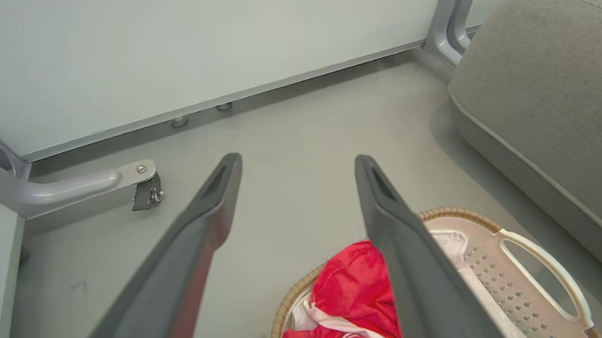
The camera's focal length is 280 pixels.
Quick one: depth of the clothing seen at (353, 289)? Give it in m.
0.296 meters.

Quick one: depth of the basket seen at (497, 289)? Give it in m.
0.360 meters.

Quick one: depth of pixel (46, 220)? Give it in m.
0.485 meters.

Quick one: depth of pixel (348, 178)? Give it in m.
0.553 meters.

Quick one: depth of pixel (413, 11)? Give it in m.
0.625 meters.

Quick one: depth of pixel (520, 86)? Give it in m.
0.400 meters.

